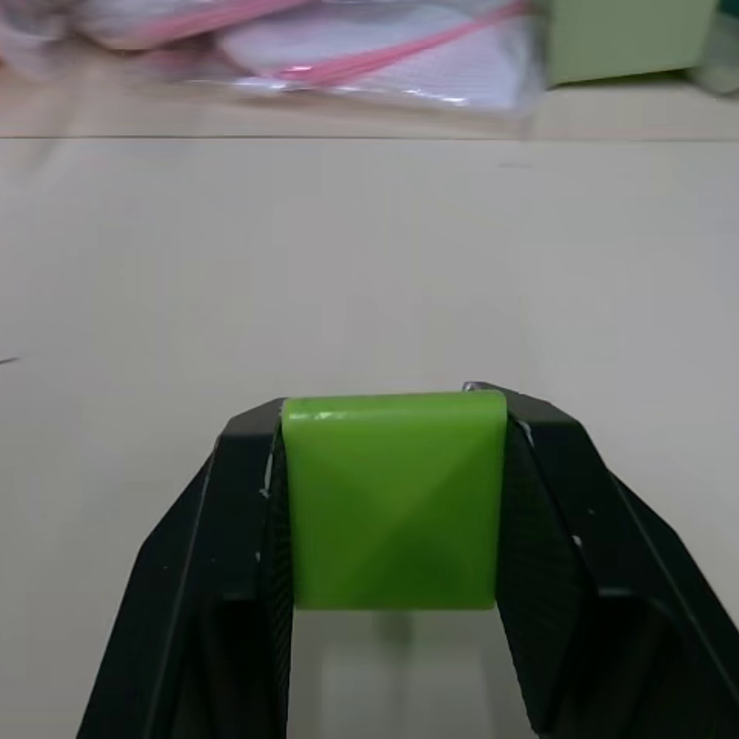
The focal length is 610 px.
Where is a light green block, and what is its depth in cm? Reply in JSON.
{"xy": [394, 476], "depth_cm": 7.9}
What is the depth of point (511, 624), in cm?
7.4
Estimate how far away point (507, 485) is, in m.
0.076
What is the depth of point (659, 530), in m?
0.063
